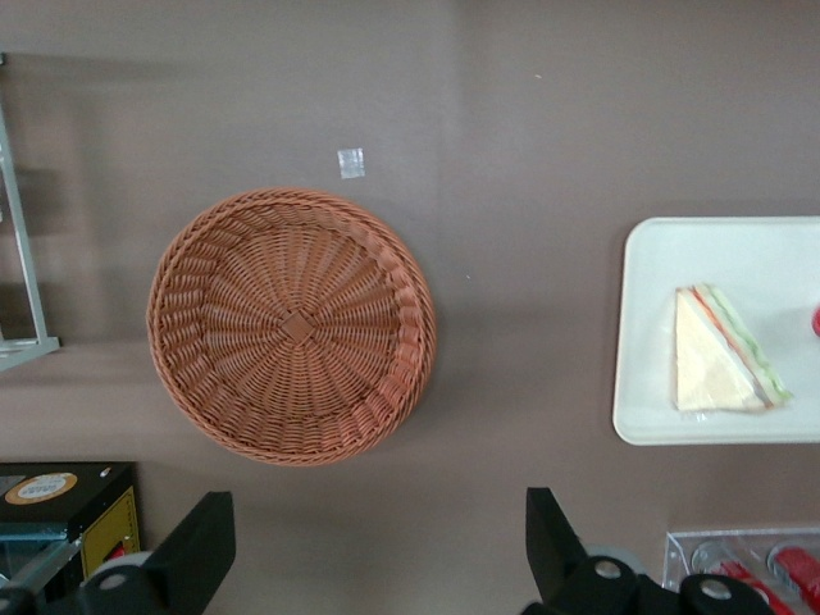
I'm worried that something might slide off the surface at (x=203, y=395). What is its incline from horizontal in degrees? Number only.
61

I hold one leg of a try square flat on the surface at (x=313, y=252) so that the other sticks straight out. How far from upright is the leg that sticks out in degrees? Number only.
2

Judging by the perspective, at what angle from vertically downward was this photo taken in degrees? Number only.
10

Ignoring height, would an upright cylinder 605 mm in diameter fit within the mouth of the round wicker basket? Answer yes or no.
no

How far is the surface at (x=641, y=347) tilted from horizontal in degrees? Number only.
1

